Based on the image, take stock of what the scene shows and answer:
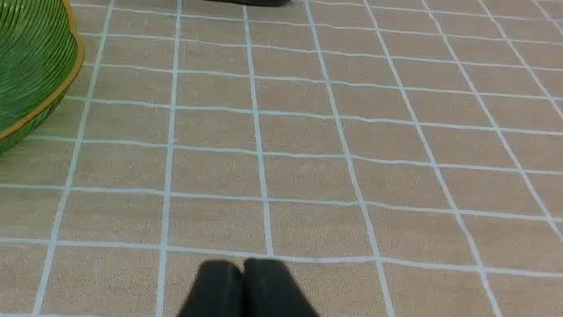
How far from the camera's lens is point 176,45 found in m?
0.47

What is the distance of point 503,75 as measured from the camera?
50.0 centimetres

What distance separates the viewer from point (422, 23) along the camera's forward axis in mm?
551

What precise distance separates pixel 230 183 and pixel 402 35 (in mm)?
221

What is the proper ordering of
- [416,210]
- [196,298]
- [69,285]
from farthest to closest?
[416,210], [69,285], [196,298]

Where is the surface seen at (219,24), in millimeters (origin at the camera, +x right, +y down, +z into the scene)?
(-43, -93, 504)

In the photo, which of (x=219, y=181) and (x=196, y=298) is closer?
(x=196, y=298)

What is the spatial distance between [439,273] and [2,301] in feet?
0.62

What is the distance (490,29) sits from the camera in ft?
1.83

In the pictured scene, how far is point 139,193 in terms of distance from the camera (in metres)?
0.35

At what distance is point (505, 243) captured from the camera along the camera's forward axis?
0.36 m

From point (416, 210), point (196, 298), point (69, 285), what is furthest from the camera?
point (416, 210)

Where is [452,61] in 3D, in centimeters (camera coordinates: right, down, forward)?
(11.6, -6.6, 50.8)

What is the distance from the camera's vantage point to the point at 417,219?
0.37 metres

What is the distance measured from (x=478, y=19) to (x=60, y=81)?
33.9 centimetres

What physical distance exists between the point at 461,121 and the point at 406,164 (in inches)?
2.49

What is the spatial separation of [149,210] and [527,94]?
27.0 centimetres

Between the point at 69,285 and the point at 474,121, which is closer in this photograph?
the point at 69,285

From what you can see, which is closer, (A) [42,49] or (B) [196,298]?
(B) [196,298]

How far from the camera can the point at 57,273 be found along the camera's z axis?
0.991 feet

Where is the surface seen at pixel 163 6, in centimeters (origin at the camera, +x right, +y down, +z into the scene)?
(-8.4, -10.9, 51.7)

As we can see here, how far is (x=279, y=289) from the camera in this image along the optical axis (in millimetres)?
104

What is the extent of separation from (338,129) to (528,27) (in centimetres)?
23.0
